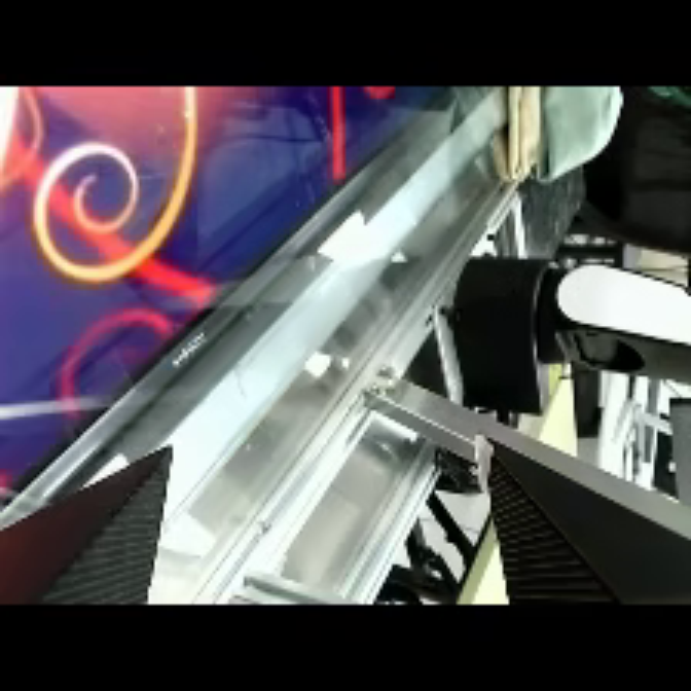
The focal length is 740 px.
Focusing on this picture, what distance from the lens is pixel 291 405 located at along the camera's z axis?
1.571 ft

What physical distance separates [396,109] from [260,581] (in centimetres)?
36.5

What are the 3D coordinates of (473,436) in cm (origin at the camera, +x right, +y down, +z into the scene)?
(9.4, 5.0, 46.2)

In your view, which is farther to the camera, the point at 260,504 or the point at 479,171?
the point at 479,171

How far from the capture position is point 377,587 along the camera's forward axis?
57.9cm

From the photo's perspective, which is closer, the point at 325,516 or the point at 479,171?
the point at 325,516

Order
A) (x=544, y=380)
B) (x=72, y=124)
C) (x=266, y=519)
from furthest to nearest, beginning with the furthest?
1. (x=544, y=380)
2. (x=266, y=519)
3. (x=72, y=124)

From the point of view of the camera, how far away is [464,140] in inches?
26.97

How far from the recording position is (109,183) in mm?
341

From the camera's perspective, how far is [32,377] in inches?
12.63

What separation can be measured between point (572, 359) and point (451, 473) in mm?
147

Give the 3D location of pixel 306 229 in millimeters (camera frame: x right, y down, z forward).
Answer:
(-10, -84, 487)

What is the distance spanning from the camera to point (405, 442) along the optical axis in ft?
2.096

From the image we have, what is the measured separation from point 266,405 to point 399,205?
219 mm

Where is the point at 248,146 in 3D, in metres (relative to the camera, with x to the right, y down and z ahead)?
(-0.042, -0.121, 0.425)

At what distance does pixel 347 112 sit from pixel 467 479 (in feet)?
1.149

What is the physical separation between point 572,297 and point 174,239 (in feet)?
1.171

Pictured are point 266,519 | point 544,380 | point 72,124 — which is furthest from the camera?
point 544,380

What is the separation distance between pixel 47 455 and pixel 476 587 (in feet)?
1.812

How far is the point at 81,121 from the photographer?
32.2 cm

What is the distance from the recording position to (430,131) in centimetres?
62.5

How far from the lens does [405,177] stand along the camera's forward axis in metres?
0.595

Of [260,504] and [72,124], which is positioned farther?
[260,504]
